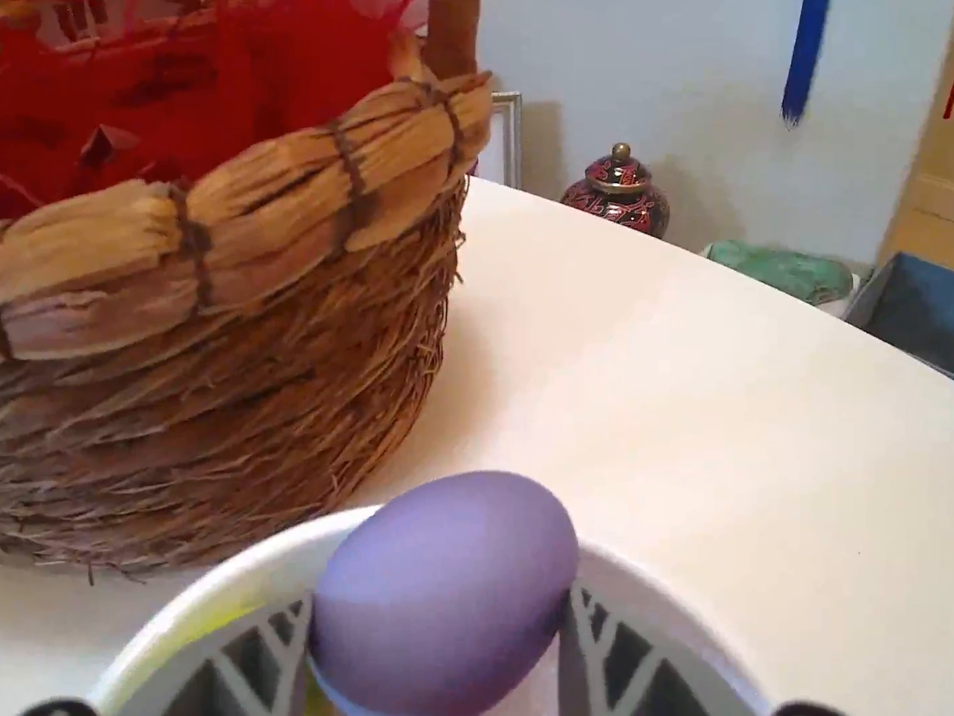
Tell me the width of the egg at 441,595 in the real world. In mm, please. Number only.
53

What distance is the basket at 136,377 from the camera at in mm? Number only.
143

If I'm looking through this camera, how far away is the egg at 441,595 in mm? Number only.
109

